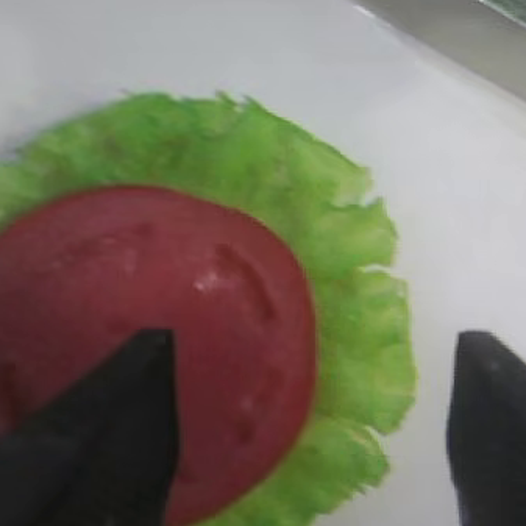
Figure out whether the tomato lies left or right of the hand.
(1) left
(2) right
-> 1
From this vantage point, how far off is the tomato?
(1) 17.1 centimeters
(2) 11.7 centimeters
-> 1
